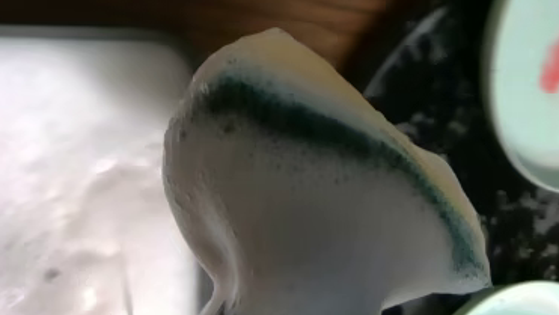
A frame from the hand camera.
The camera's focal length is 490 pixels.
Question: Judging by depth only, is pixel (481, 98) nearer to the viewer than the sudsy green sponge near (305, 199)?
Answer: nope

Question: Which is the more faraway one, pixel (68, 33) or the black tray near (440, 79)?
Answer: the black tray near (440, 79)

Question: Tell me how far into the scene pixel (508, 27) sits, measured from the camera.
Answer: approx. 26.2 centimetres

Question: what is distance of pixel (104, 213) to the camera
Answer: approx. 22.4 centimetres

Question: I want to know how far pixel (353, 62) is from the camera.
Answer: approx. 26.5 centimetres

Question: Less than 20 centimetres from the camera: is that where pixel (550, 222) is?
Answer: nope

